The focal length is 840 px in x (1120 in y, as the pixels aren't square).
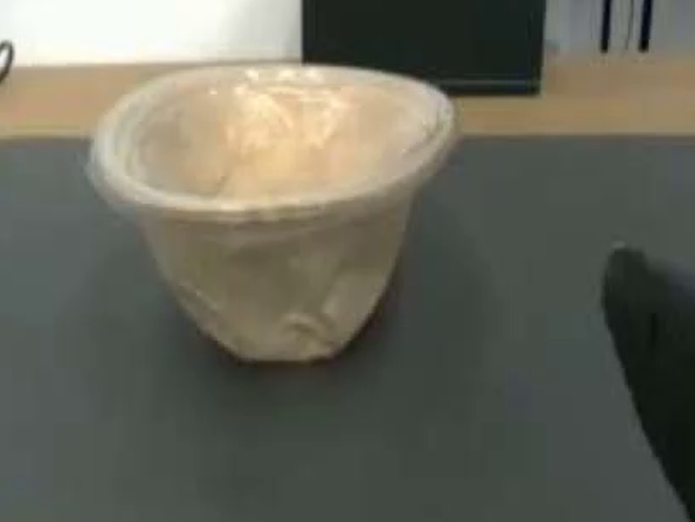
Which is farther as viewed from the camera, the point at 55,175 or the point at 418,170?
the point at 55,175

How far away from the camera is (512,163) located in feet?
1.834

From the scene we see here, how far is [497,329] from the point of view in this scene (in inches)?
14.73

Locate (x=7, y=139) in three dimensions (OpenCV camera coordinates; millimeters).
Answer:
(-261, -71, 612)

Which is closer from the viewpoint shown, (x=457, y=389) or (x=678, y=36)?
(x=457, y=389)

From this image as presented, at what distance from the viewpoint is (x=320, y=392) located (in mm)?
331

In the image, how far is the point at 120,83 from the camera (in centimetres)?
78.6

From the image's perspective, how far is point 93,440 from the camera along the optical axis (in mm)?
303

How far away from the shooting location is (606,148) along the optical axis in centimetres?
58.4

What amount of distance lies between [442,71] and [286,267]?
44.6 cm

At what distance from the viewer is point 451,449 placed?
0.997 feet

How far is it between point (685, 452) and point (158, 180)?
0.285 m

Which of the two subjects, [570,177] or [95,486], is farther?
[570,177]

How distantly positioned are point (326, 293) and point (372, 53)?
0.420m

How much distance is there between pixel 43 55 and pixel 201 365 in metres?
0.625

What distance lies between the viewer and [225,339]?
32.9 cm

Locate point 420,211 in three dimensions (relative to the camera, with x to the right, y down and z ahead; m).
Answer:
(0.040, -0.021, 0.490)

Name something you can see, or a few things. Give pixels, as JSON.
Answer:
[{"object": "bowl", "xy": [273, 204]}]
